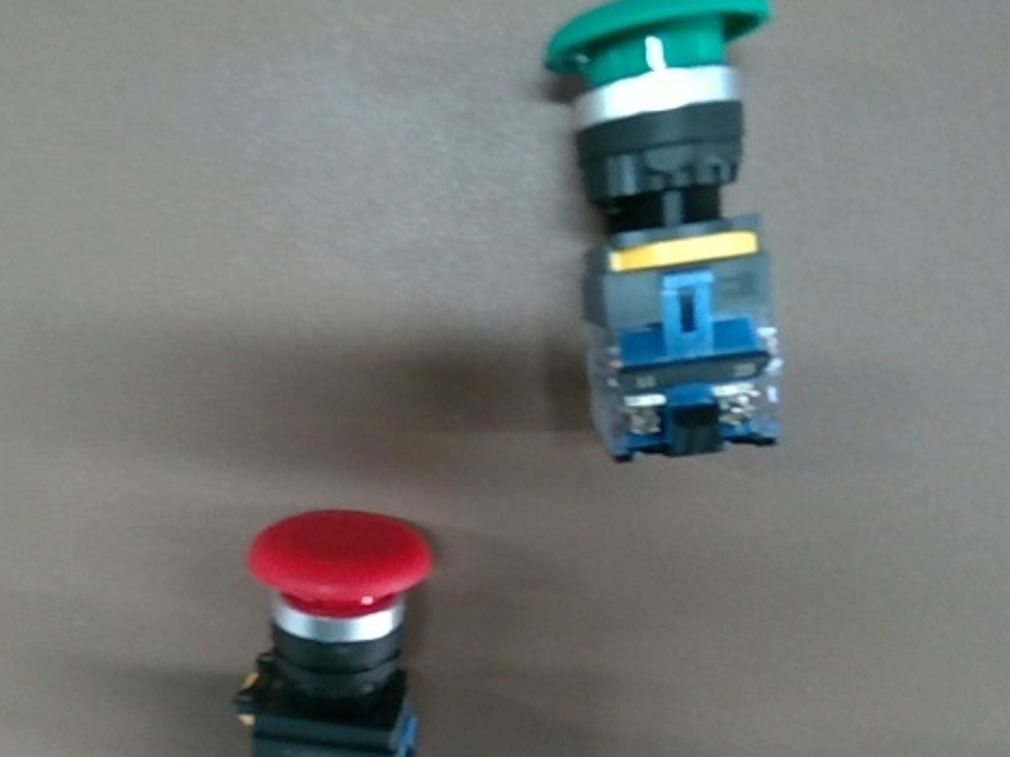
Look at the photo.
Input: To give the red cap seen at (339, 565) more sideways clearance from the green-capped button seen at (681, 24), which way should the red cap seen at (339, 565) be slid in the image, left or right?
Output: left
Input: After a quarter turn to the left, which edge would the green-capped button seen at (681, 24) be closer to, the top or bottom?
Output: top
